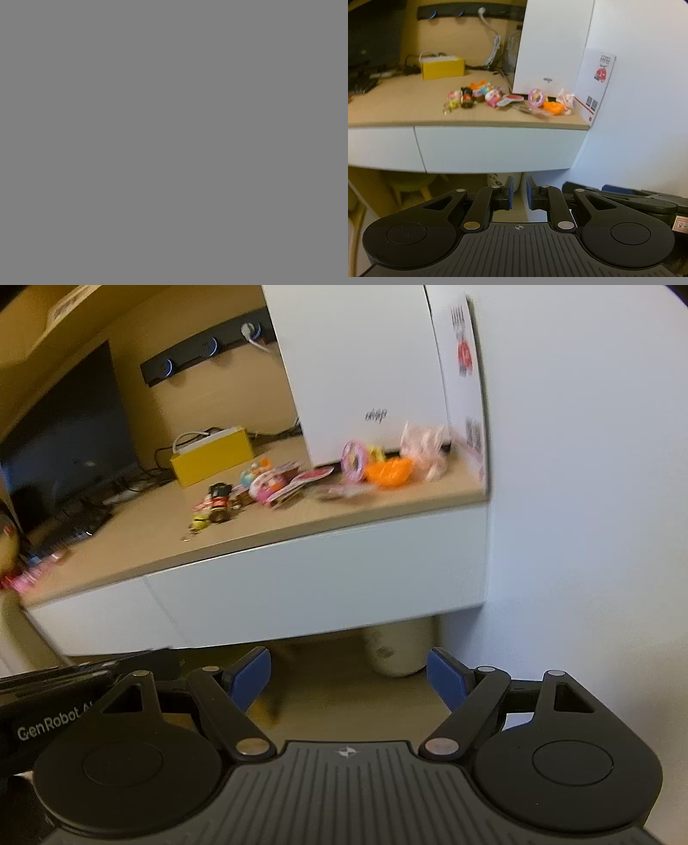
Q: Given point (83, 560) and the pale round bin seen at (400, 647), return the one closer to the camera. Tell me briefly.
A: Point (83, 560) sits closer.
Q: how far apart the pale round bin seen at (400, 647) and point (83, 560)
Tell me briefly.
A: 37.6 in or so.
Q: dist point (206, 341) to point (322, 733)? Tell me briefly.
A: 51.8 in or so.
Q: Give me the range from the camera to point (322, 733). Tell me briefly.
A: Around 39.5 in.
